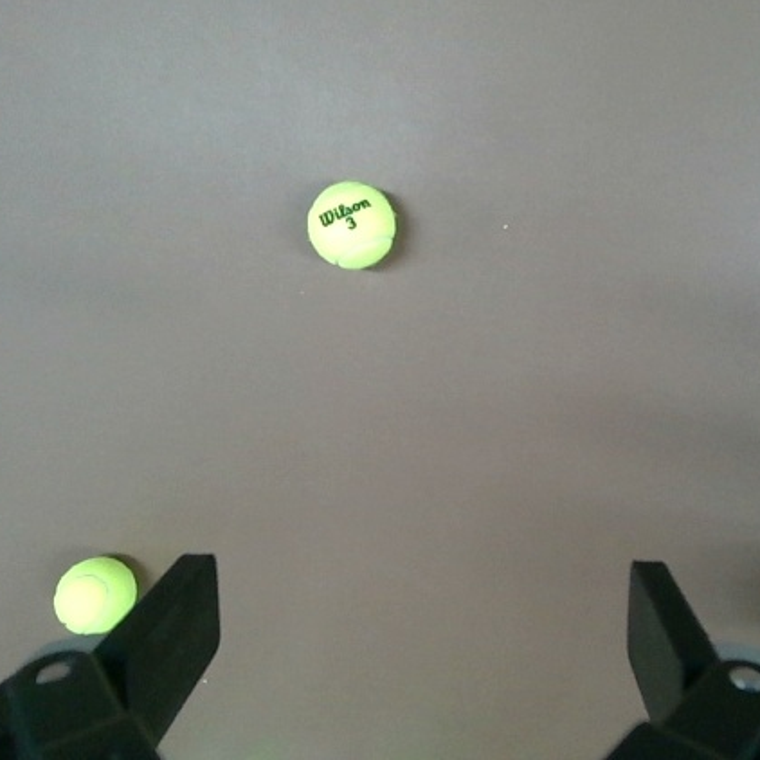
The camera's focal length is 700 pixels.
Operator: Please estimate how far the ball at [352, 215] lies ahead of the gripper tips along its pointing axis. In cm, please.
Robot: 37.9
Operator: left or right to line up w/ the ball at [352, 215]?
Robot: left
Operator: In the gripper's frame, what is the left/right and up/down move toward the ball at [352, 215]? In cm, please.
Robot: 7.9 left, 12.1 up
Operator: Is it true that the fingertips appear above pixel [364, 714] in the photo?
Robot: yes
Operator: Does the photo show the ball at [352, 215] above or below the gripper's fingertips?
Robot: above
